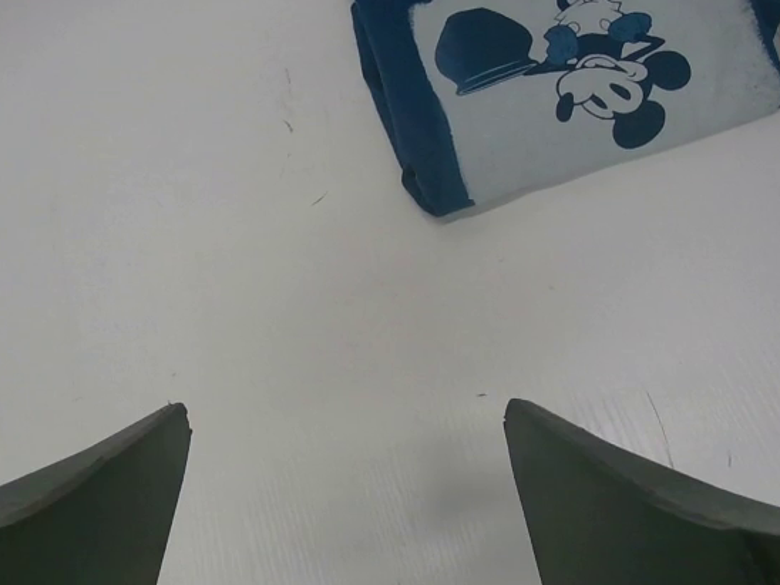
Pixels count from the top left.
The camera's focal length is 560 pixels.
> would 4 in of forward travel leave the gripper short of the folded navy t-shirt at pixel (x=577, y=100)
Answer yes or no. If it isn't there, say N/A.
yes
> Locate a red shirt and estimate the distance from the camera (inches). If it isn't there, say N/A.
N/A
